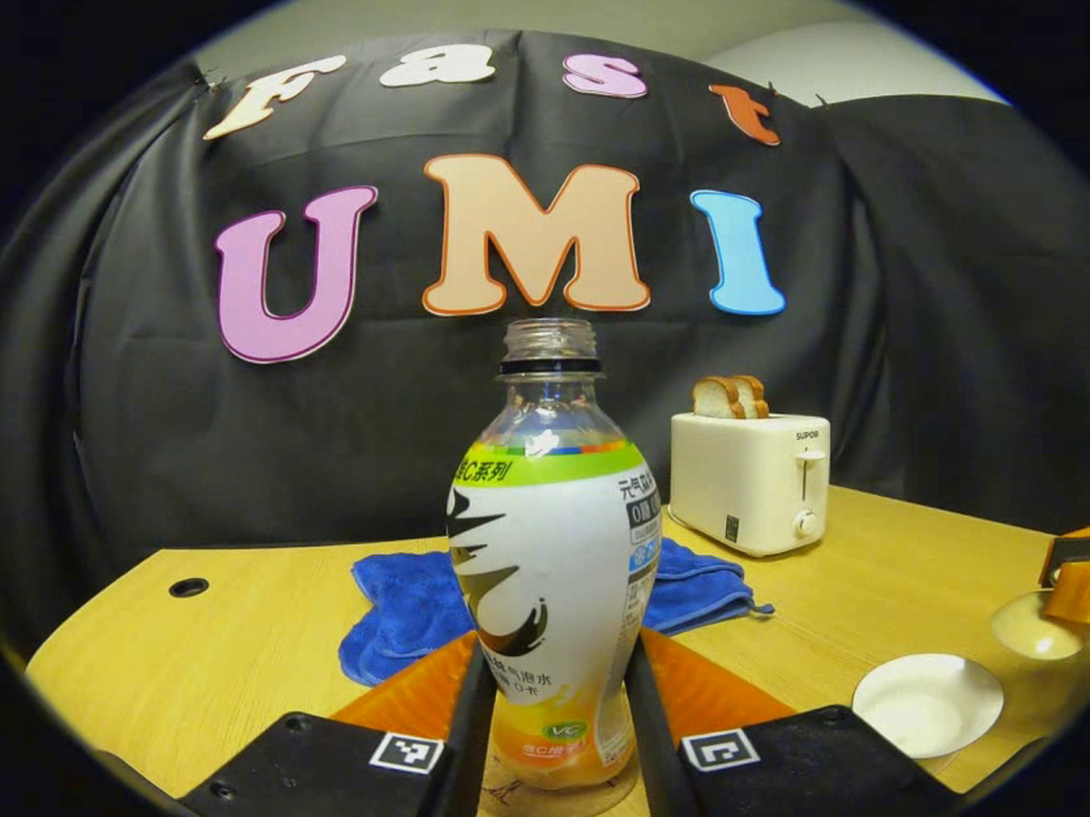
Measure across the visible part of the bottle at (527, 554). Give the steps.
Real size ≈ 5.2 cm
Opposite edges: (451, 554), (658, 554)
Apparent size = 658 - 451 = 207 px
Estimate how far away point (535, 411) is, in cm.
10.4
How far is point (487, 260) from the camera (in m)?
0.553
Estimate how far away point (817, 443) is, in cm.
38.3
